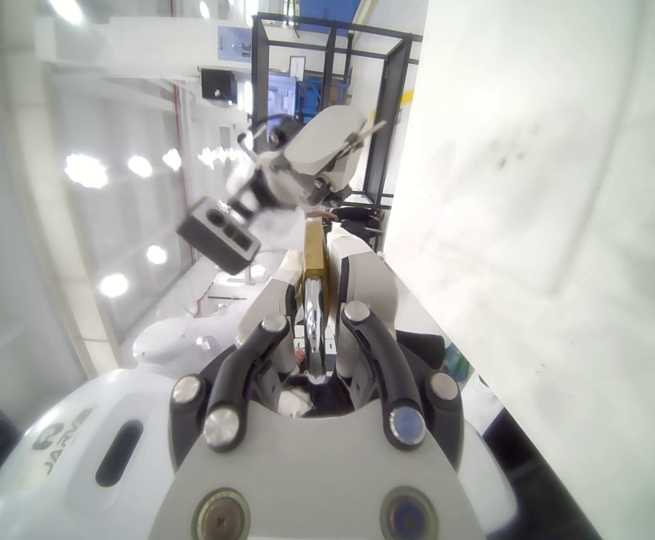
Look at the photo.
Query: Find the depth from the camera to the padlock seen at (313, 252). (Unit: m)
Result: 0.110m
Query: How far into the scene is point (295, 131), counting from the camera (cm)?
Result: 19.3cm
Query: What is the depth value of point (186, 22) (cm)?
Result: 286.7cm
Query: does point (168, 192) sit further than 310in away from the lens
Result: No
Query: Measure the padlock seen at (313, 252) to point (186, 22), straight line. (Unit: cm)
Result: 442.2cm
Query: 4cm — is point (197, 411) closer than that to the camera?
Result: No
